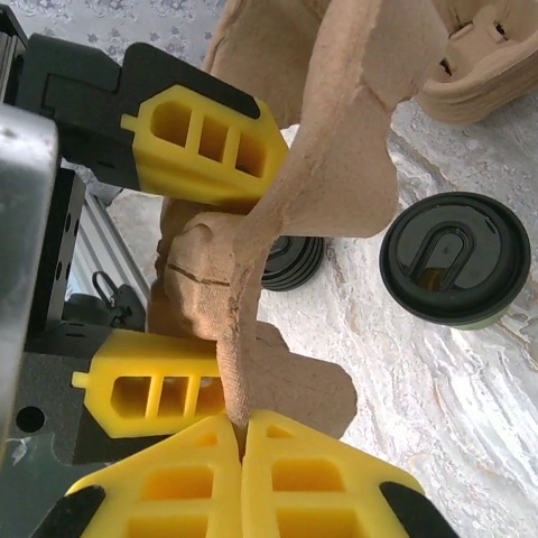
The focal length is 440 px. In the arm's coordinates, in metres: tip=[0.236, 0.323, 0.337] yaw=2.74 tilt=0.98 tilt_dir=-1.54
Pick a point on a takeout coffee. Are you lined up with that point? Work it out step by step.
Takeout coffee: at (453, 259)
Going straight down, the gripper lands at: (456, 448)
Offset right in the picture: about 0.036 m
Offset up in the picture: about 0.107 m
Picture right, in the arm's axes = (cos(yaw), sin(yaw)) = (cos(2.74), sin(2.74)) = (-0.920, 0.391)
Picture up, in the arm's axes = (-sin(yaw), cos(yaw)) = (-0.391, -0.920)
Move = offset right * picture right + offset up * picture up = 0.036 * (-0.920, 0.391) + 0.107 * (-0.391, -0.920) = (-0.075, -0.084) m
New position = tip + move = (0.236, 0.323) + (-0.075, -0.084) = (0.161, 0.239) m
Distance to move = sqrt((-0.075)^2 + (-0.084)^2) = 0.113 m
Lined up (within 0.02 m)? 0.113 >= 0.02, so no
